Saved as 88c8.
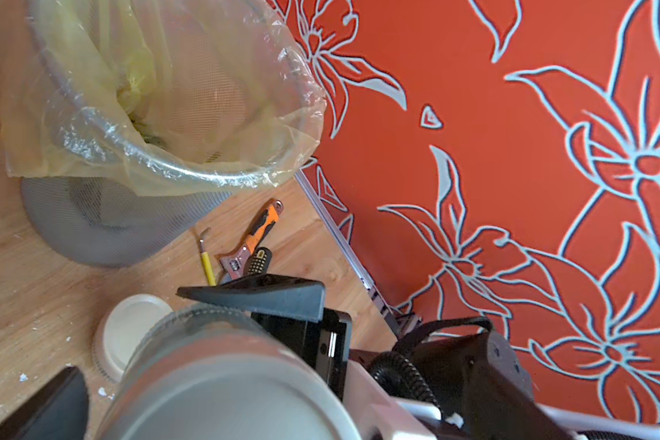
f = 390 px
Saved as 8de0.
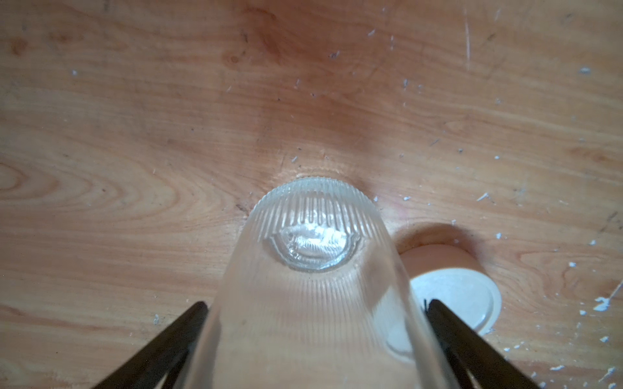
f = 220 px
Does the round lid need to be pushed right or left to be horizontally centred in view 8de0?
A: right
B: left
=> B
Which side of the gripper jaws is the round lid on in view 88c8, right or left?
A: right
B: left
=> B
